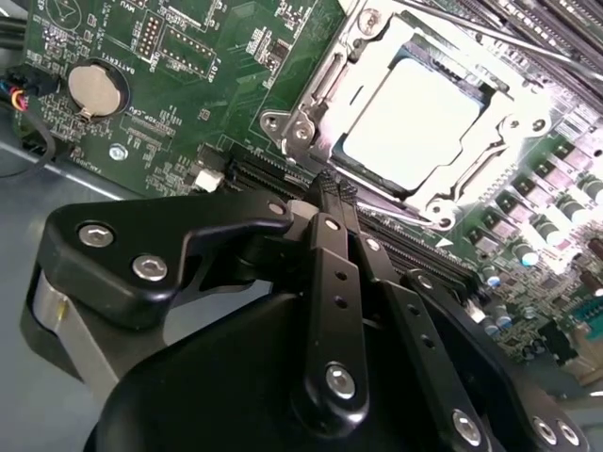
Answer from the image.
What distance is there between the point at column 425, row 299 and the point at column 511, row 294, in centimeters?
12.4 cm

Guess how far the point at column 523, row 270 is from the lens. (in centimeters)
19.3 cm

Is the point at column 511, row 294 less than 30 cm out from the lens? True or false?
true

